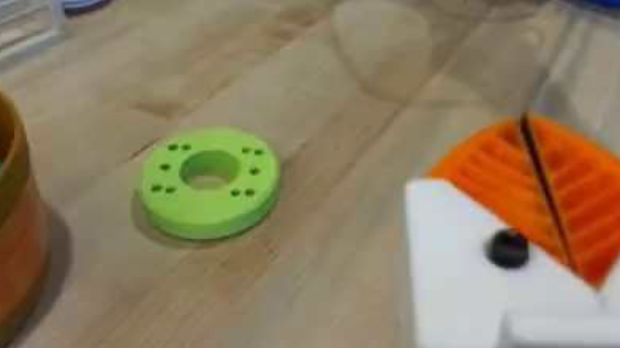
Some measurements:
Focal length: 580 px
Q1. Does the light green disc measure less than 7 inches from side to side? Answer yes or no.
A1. Yes

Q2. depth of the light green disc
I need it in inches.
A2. Roughly 13.6 inches

